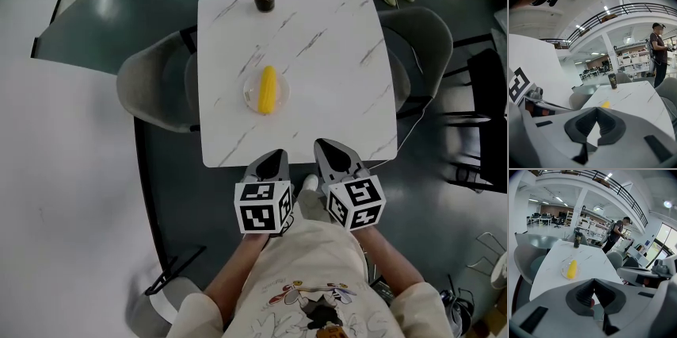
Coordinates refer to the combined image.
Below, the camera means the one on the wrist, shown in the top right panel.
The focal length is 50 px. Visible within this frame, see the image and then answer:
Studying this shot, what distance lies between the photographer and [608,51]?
1.892 meters

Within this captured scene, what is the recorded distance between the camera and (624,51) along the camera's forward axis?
164.99 inches

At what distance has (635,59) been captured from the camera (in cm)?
153.6

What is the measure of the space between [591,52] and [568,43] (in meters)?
2.203

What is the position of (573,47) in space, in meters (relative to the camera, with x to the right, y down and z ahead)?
(-1.217, -2.239, 2.651)

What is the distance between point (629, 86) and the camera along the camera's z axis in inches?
19.53

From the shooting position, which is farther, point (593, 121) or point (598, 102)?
point (598, 102)

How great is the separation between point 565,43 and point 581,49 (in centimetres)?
152.0

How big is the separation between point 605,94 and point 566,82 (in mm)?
1040

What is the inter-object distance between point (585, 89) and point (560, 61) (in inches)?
125.44

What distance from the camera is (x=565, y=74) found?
3979 mm

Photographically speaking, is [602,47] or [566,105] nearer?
[566,105]

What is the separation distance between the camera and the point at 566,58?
3574mm

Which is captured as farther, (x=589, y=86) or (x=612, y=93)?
(x=589, y=86)

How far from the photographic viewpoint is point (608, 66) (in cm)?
545.5

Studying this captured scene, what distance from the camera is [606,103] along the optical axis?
0.381m

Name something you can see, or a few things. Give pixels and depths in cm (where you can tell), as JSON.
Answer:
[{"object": "person", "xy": [659, 48]}, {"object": "cob", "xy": [605, 105], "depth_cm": 36.6}]

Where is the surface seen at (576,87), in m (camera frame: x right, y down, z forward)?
(-1.375, 0.297, 4.193)
